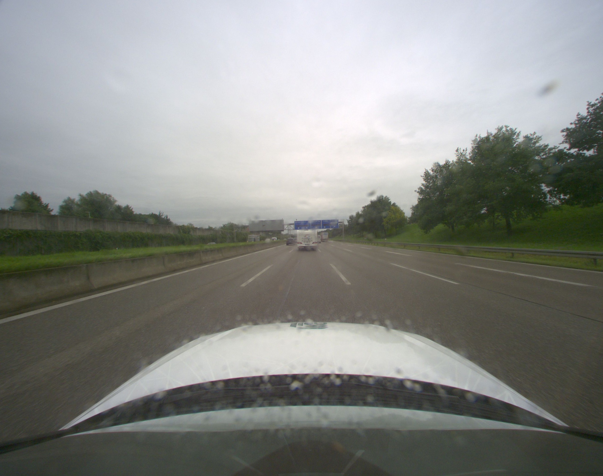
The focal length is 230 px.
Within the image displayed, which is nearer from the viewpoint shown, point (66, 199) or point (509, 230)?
point (509, 230)

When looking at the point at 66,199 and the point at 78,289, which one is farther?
the point at 66,199

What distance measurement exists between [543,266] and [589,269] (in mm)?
1449

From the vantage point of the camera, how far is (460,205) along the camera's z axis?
2857 cm

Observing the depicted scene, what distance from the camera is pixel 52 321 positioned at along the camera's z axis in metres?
4.31

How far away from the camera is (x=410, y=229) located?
64.8 meters

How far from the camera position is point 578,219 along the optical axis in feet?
77.4

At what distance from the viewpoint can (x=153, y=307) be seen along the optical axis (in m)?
5.12

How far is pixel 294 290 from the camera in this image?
6.69 meters

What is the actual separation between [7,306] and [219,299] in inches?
170

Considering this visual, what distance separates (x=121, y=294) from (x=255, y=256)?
13749 mm

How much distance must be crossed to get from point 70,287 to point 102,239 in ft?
140

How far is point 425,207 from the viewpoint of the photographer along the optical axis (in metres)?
38.2

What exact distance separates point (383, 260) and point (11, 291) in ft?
50.7

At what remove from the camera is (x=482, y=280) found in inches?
306

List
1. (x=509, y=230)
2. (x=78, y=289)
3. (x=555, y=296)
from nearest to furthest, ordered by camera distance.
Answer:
(x=555, y=296) < (x=78, y=289) < (x=509, y=230)

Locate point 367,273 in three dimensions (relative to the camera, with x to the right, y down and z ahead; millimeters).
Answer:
(2636, 1544, 9628)

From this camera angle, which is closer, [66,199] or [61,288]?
[61,288]

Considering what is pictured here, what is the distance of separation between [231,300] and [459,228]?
47126 mm

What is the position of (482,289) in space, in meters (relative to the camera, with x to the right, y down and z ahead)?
(5.07, 1.50, 6.48)

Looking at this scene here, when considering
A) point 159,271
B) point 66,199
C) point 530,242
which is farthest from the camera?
point 66,199

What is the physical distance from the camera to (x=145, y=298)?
19.5 ft

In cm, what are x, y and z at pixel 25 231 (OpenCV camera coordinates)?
(-3507, -65, 2828)
